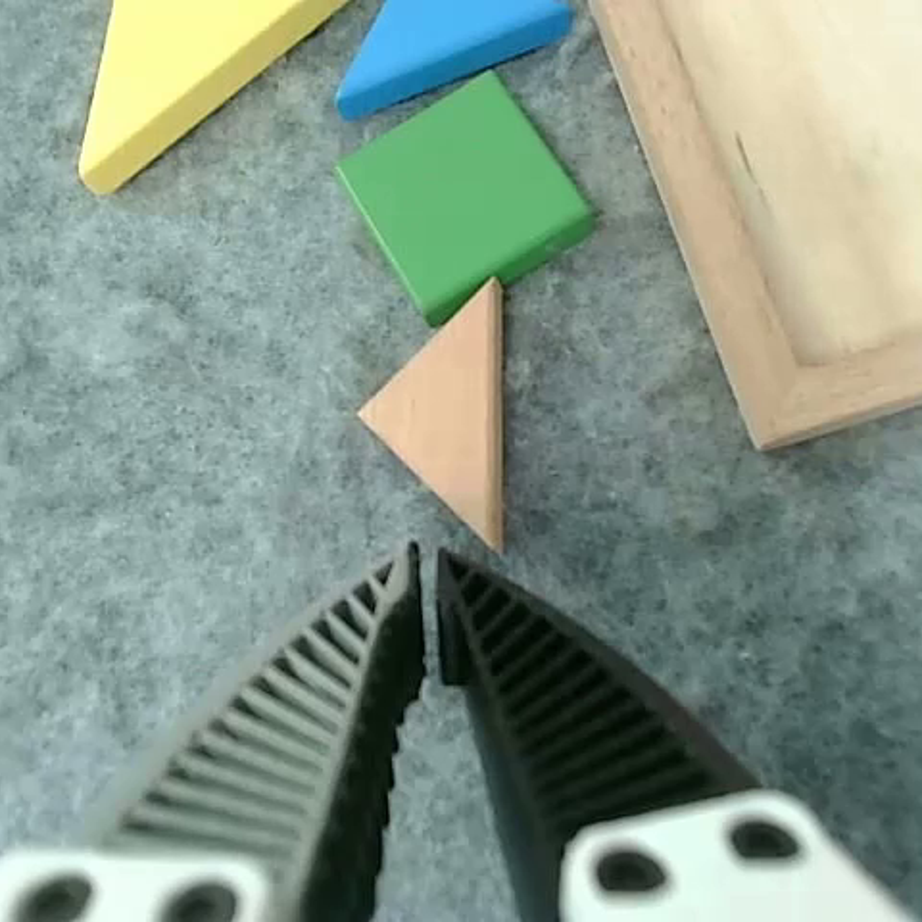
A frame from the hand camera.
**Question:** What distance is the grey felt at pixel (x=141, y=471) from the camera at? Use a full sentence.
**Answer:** The estimated depth of the grey felt at pixel (x=141, y=471) from the camera is 0.160 metres.

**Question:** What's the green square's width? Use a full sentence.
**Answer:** The estimated width of the green square is 0.035 metres.

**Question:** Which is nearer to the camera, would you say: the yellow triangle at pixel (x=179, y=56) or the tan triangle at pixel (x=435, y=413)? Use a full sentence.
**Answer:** Of the yellow triangle at pixel (x=179, y=56) and the tan triangle at pixel (x=435, y=413), the one in front from the camera's view is the tan triangle.

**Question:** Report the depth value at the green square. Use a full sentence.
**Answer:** The camera sees the green square at a depth of 0.156 metres.

